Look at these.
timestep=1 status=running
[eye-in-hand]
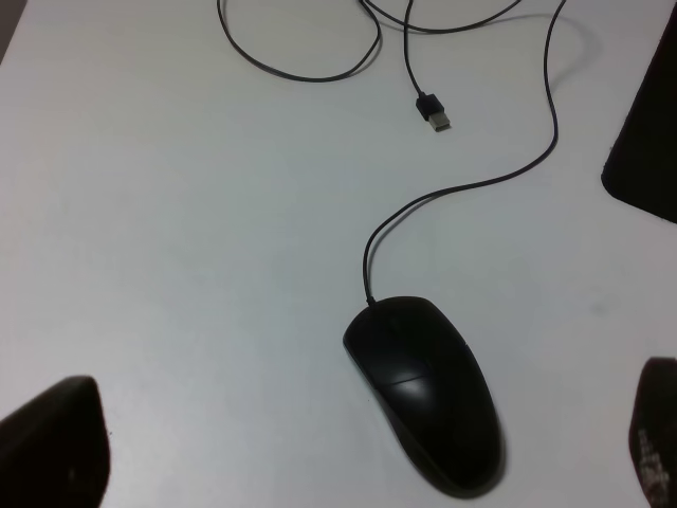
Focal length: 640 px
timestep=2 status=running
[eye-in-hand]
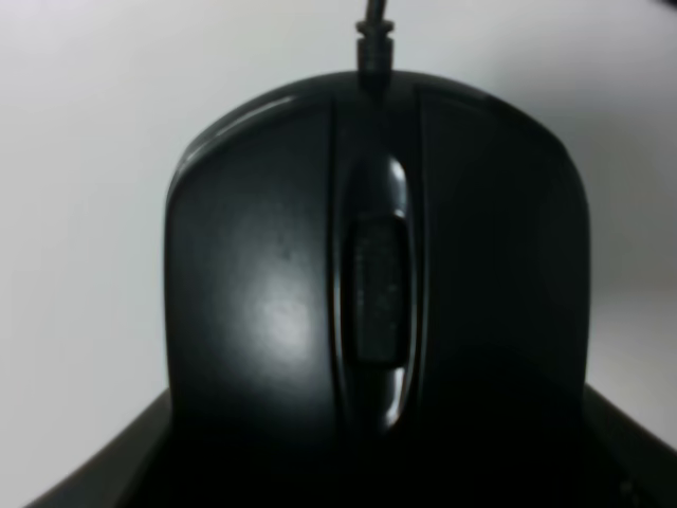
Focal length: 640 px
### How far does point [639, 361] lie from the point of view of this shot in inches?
~9.0 in

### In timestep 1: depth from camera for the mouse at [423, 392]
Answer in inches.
~13.2 in

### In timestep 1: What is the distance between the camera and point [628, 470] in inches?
~13.1 in

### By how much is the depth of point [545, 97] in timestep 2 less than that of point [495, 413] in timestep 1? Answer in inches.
5.8 in

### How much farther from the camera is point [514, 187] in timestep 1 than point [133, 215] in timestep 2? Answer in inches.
9.4 in

